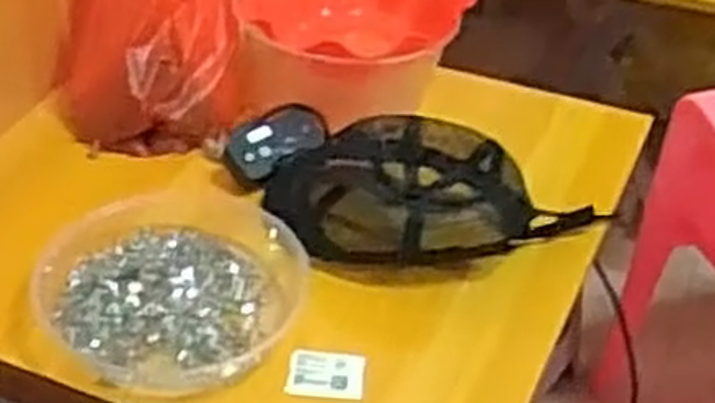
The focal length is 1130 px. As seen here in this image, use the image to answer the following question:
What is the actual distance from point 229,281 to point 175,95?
0.251 meters

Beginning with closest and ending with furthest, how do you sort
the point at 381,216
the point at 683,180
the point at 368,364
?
the point at 368,364
the point at 381,216
the point at 683,180

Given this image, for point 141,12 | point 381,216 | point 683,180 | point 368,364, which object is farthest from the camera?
point 683,180

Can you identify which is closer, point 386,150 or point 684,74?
point 386,150

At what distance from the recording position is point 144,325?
0.939 metres

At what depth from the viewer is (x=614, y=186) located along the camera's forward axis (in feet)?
3.778

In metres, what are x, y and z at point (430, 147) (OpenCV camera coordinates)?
(0.066, -0.049, 1.071)

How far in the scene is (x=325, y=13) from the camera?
4.164ft

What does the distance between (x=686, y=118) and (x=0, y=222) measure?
30.25 inches

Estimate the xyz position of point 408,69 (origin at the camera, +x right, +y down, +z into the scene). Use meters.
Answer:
(0.054, -0.143, 1.262)

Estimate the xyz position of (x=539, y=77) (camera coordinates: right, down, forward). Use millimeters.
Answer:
(324, -221, 2119)

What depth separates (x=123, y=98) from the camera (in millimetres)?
1150

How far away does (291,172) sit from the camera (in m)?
1.089

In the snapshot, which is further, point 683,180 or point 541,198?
point 683,180

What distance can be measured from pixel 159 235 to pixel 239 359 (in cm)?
16.6

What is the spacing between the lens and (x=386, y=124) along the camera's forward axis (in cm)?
107.2

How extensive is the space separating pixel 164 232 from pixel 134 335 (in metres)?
0.127

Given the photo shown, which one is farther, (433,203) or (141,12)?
(141,12)

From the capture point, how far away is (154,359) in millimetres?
907

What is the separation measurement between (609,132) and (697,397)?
0.660 meters

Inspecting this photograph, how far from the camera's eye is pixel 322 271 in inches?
40.16

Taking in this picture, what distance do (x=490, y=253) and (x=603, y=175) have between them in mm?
185

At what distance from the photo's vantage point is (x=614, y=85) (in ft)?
6.711
